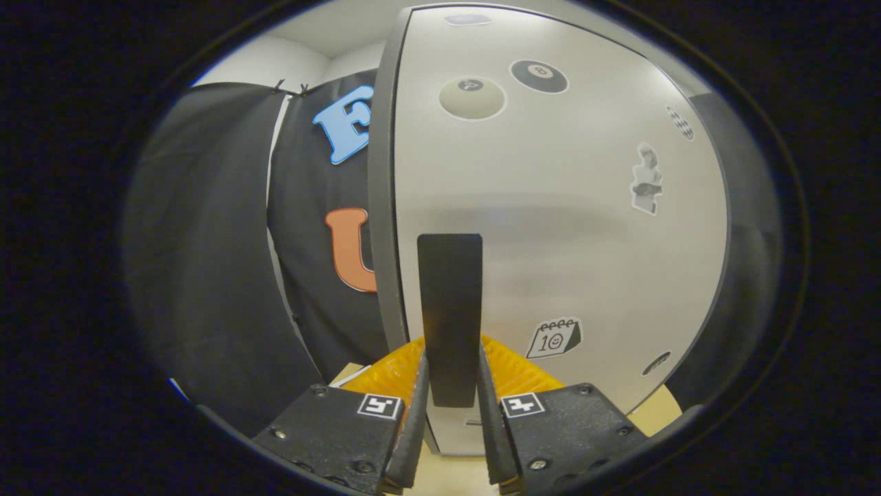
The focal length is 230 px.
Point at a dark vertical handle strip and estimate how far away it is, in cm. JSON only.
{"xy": [451, 252], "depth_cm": 10.5}
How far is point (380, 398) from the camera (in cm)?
6.5
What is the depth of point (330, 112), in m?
0.66
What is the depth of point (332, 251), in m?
0.77
